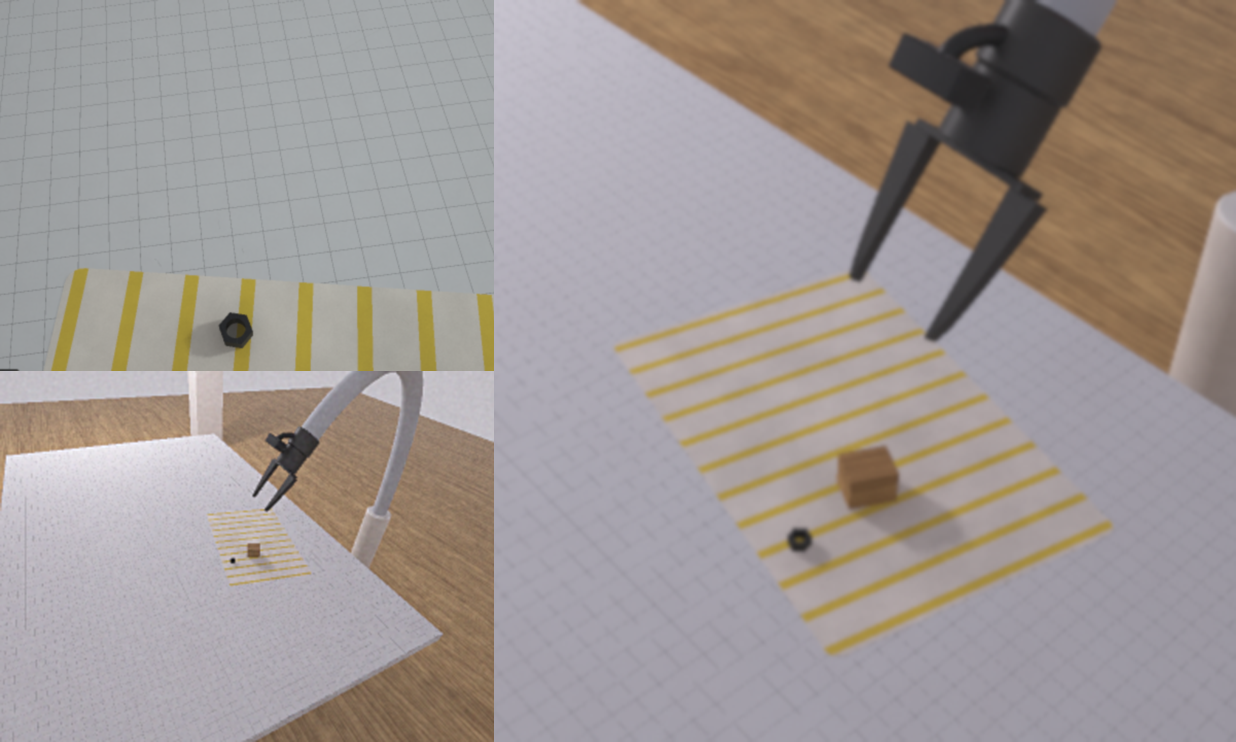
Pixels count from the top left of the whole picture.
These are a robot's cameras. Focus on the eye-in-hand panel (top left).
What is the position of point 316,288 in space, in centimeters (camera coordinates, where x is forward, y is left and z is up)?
(34.4, -3.9, -5.7)

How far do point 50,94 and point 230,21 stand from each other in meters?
0.137

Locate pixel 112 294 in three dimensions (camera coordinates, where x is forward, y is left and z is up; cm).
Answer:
(34.7, 7.6, -6.1)

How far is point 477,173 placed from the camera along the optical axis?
1.234ft

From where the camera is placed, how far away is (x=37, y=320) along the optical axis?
34.2cm

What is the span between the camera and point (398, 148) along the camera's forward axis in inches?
15.26

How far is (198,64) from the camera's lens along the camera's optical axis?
0.428 metres

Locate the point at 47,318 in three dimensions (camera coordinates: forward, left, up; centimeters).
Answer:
(34.2, 11.1, -7.4)

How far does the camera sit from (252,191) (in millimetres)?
377

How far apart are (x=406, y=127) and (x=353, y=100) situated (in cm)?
3.9

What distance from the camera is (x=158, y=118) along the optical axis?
40.7 cm

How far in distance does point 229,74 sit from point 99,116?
0.302 ft

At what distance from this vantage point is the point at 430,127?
0.394 metres

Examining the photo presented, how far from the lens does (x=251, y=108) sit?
40.7 cm

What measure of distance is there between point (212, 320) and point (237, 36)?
0.206 metres

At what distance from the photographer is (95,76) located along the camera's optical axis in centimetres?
42.7
